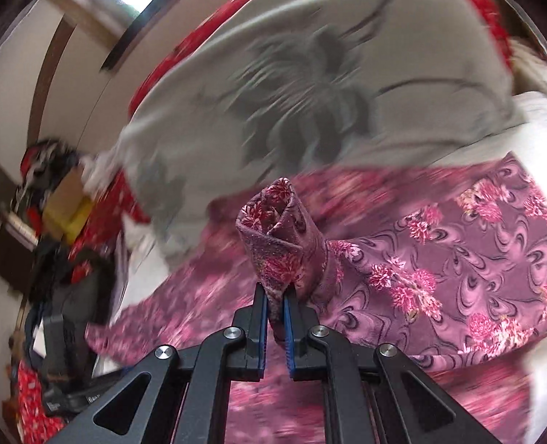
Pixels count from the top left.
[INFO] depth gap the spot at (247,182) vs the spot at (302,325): 19 cm
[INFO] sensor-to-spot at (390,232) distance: 19 cm
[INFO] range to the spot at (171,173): 30 cm
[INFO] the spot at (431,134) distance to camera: 18 cm
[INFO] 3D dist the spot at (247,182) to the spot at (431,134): 22 cm
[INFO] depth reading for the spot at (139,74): 51 cm
